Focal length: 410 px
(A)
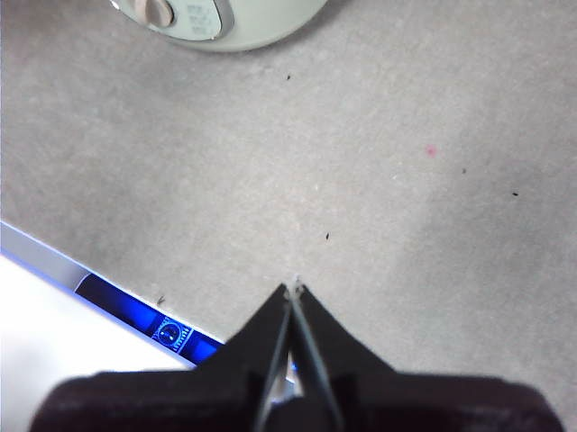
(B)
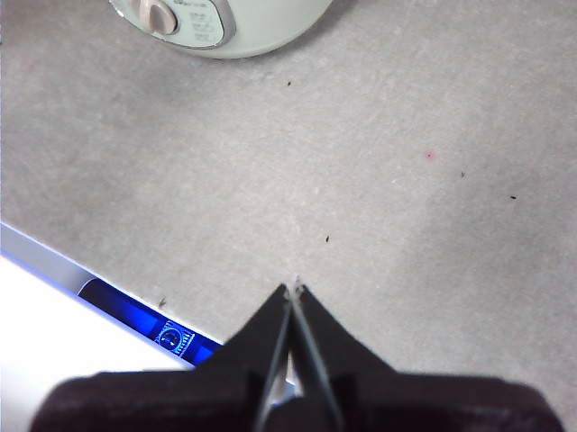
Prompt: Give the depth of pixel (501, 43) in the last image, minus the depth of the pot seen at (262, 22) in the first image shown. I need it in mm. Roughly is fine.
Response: 73 millimeters

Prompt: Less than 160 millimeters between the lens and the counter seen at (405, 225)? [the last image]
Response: No

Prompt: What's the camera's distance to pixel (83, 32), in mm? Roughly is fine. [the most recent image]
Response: About 428 millimeters

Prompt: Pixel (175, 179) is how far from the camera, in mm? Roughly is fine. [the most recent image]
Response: About 398 millimeters

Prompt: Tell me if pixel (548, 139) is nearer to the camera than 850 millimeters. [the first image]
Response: Yes

